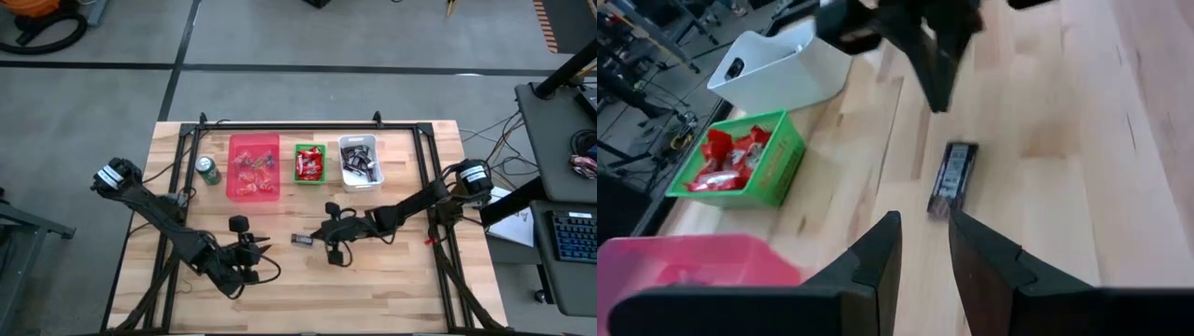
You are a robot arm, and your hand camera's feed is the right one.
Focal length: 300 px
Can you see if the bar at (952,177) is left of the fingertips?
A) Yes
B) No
B
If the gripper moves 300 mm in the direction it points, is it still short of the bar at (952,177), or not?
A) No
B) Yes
A
